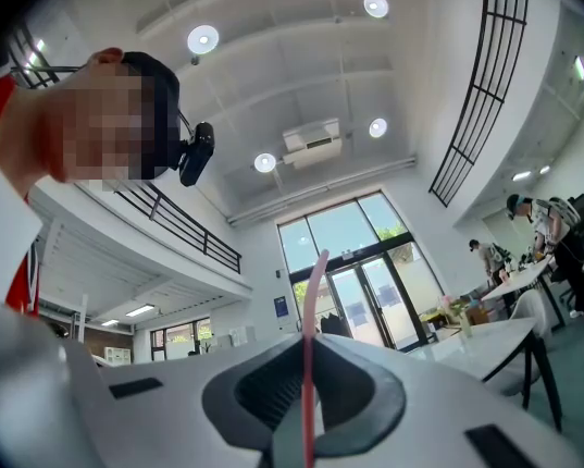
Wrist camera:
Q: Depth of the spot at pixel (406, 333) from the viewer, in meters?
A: 2.68m.
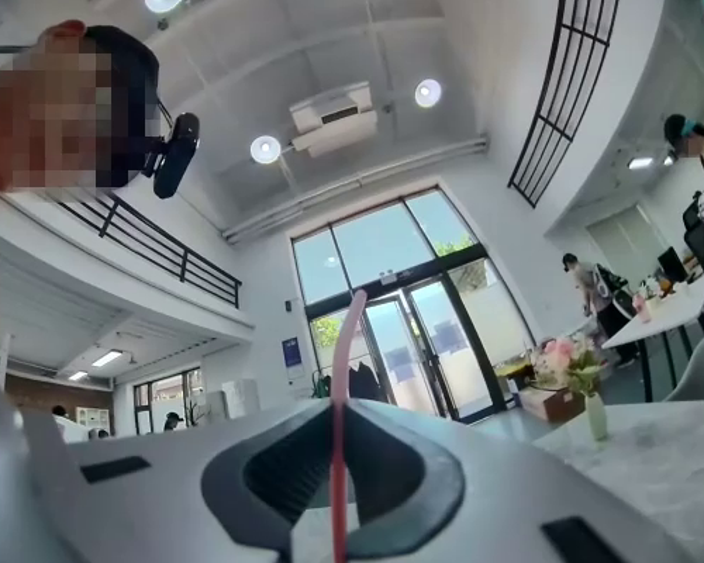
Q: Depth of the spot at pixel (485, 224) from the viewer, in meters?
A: 3.46m.
